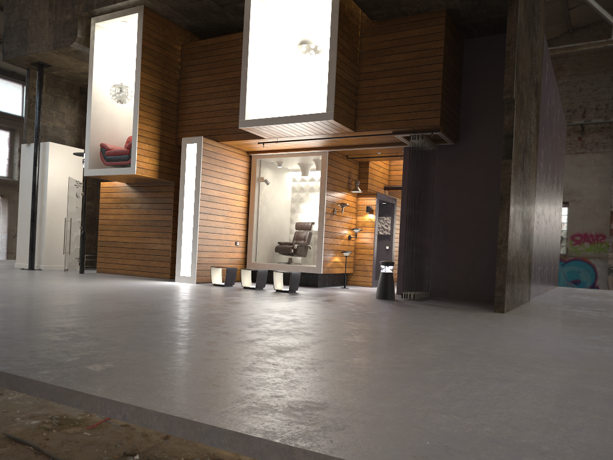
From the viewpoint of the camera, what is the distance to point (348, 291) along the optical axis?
11.1m

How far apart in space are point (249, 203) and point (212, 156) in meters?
1.64

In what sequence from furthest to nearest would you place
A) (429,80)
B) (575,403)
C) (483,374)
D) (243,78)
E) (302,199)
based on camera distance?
(302,199)
(243,78)
(429,80)
(483,374)
(575,403)

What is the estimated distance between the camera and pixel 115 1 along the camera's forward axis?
11052mm

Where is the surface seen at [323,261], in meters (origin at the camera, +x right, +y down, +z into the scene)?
(0.38, 0.11, 11.68)

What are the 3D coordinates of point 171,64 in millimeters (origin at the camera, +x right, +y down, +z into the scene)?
(-3009, -4268, 11820)

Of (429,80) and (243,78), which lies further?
(243,78)

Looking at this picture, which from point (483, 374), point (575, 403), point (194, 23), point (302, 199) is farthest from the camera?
point (302, 199)

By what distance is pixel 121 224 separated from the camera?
42.3ft

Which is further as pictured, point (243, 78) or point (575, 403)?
point (243, 78)

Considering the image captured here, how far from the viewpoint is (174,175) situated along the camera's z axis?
1209 centimetres

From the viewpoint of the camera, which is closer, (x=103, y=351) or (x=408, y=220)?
(x=103, y=351)

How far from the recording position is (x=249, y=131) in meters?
10.3

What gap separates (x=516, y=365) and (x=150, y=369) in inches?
105

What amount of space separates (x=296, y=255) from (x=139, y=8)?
6.35 m

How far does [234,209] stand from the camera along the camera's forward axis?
1214cm

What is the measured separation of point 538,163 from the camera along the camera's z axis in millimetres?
11553

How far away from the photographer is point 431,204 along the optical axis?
10.2 metres

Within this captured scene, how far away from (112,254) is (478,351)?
10538 mm

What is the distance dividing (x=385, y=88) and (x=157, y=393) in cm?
816

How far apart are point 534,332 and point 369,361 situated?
9.72 feet

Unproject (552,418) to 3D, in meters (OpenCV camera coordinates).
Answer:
(1.23, 0.81, 2.66)

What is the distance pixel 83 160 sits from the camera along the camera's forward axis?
1252 cm
